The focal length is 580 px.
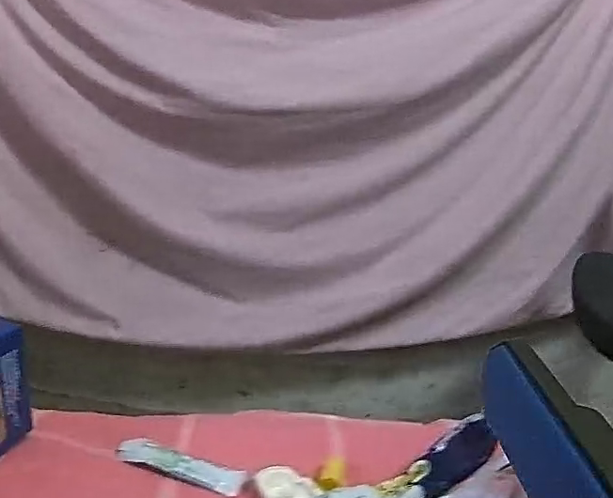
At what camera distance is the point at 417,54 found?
103.5 cm

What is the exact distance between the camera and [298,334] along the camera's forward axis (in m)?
1.118

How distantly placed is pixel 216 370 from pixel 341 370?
0.892 feet

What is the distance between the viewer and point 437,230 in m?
1.115

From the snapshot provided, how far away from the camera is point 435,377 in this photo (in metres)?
1.270

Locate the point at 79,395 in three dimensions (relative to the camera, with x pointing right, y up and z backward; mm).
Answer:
(-509, -348, -1227)

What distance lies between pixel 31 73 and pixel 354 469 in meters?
0.918

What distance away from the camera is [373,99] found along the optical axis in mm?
1033

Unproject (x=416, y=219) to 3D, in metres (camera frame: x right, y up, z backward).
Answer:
(0.214, 0.055, -1.112)

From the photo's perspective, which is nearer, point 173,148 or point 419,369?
point 173,148

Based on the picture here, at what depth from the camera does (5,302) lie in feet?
3.356

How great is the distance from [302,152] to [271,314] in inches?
12.41

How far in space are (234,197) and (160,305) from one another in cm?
25.4

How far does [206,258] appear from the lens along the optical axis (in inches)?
42.12

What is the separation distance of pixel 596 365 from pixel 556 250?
37.1 cm

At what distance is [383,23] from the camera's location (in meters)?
1.033

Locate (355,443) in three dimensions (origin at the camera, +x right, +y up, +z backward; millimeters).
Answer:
(38, -141, -400)

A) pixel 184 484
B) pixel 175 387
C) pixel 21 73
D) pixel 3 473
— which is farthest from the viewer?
pixel 175 387

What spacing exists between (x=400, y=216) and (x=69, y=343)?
75.4cm

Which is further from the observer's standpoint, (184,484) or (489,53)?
(489,53)

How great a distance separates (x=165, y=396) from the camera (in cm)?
124.4

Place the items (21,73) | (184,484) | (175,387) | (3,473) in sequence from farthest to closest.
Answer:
1. (175,387)
2. (21,73)
3. (184,484)
4. (3,473)
